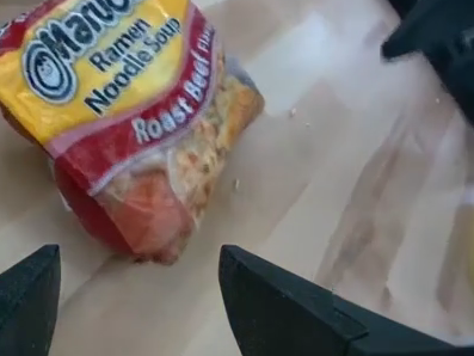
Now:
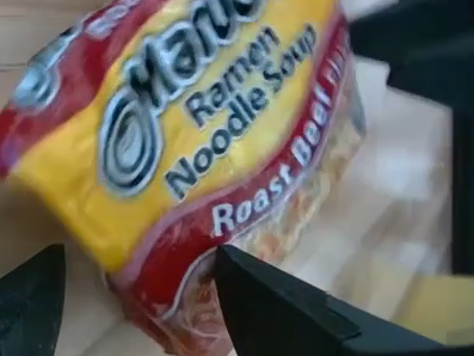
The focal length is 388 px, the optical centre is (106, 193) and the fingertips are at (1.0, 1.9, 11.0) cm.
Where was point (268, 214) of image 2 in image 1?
[180, 135]
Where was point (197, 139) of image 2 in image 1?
[103, 78]
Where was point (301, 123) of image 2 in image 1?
[186, 72]
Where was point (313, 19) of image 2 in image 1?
[174, 15]
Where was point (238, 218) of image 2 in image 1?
[151, 134]
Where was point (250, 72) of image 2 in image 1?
[133, 42]
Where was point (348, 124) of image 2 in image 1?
[230, 78]
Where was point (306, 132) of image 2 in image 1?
[193, 78]
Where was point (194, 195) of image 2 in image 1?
[111, 113]
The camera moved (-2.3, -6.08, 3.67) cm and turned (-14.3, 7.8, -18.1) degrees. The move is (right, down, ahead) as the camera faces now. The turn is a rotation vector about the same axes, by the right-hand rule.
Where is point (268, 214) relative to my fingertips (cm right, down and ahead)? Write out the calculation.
In image 1: (180, 135)
Lens distortion: small
With the camera's turn undone = (180, 135) rotated by (14.3, -7.8, 18.1) degrees = (160, 53)
Disparity in y = 53 − 214 = -161 px
Pixels from centre = 53 − 193 = -140 px
Depth = (focal length × move down − pixels from centre × move ahead) / disparity = (388 × (-6.08) − (-140) × 3.67) / (-161) = (-2359.04 − (-513.8)) / (-161) = -1845.24 / (-161) = 11.5 cm
Right of the camera = (x − centre x) × depth / focal length = (268 − 106) × 11.5 / 388 = 4.8 cm
Down from the camera = (y − centre y) × depth / focal length = (214 − 193) × 11.5 / 388 = 0.6 cm
From the fingertips = (right, down, depth) − fingertips = (4.8, 0.6, 11.5) − (1.0, 1.9, 11.0) = (3.8, -1.3, 0.5) cm
Between the fingers? maybe
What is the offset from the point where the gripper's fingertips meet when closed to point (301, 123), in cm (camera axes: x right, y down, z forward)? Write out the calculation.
In image 1: (186, 72)
Lens distortion: small
With the camera's turn undone = (186, 72) rotated by (14.3, -7.8, 18.1) degrees = (190, -12)
Disparity in y = -12 − 123 = -135 px
Pixels from centre = -12 − 193 = -205 px
Depth = (focal length × move down − pixels from centre × move ahead) / disparity = (388 × (-6.08) − (-205) × 3.67) / (-135) = (-2359.04 − (-752.35)) / (-135) = -1606.69 / (-135) = 11.9 cm
Right of the camera = (x − centre x) × depth / focal length = (301 − 106) × 11.9 / 388 = 6.0 cm
Down from the camera = (y − centre y) × depth / focal length = (123 − 193) × 11.9 / 388 = -2.1 cm
From the fingertips = (right, down, depth) − fingertips = (6.0, -2.1, 11.9) − (1.0, 1.9, 11.0) = (5.0, -4.0, 0.9) cm
Between the fingers? no
